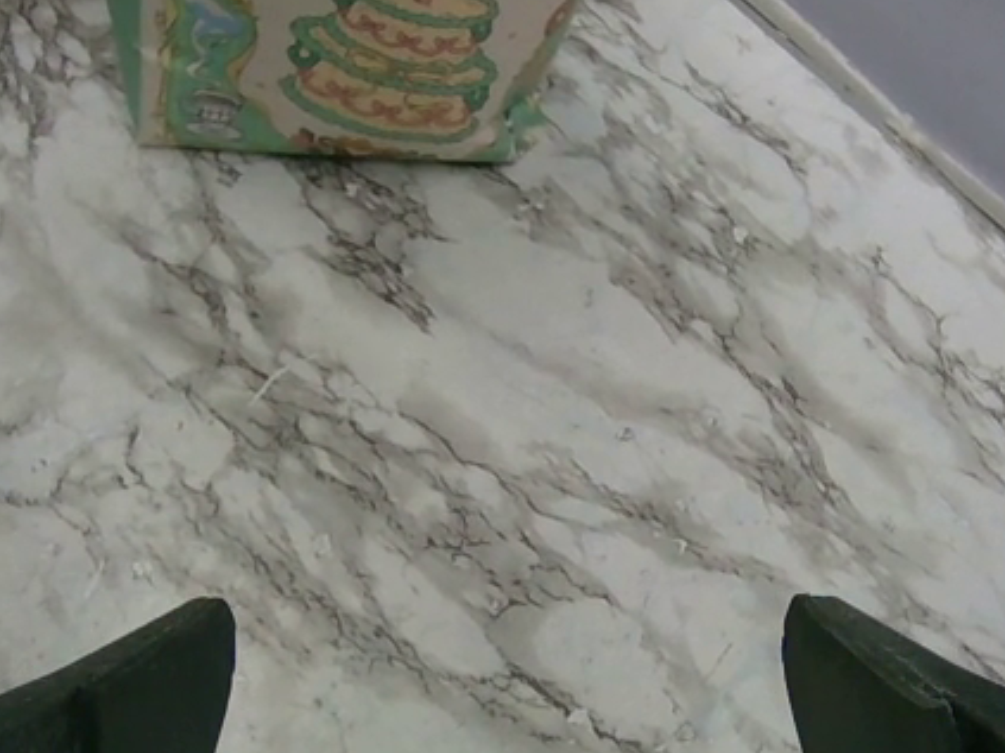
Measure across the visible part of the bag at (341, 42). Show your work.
Actual span ≈ 19.7 cm
Edge pixels: (119, 42), (557, 42)
Span in the image = 557 − 119 = 438 px
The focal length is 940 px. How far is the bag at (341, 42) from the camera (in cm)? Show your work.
Depth = focal length × actual span ÷ span in the image = 940 × 19.7 ÷ 438 = 42.3 cm
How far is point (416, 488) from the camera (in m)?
0.396
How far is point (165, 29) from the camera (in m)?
0.393
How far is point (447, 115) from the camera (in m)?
0.434
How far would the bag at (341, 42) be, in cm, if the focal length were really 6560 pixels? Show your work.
Depth = focal length × actual span ÷ span in the image = 6560 × 19.7 ÷ 438 = 295.1 cm
